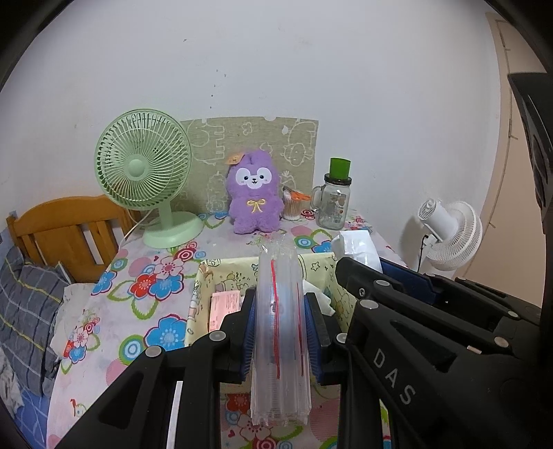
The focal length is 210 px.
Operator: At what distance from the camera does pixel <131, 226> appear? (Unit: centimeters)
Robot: Roughly 55.4 centimeters from the viewpoint.
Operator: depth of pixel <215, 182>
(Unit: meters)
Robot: Maybe 0.588 meters.
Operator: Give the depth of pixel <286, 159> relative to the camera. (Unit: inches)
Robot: 23.1 inches or so.
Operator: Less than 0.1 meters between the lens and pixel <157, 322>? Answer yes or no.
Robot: no
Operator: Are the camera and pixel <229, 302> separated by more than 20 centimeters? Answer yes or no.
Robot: yes
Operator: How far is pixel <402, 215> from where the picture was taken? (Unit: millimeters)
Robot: Roughly 756 millimeters from the viewpoint.
